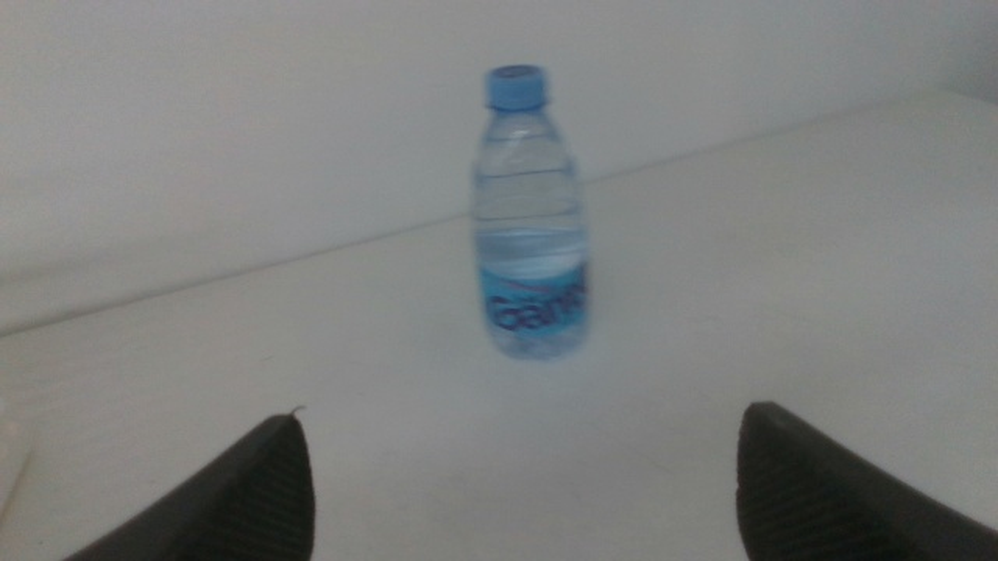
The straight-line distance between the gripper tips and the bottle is 0.259 meters.
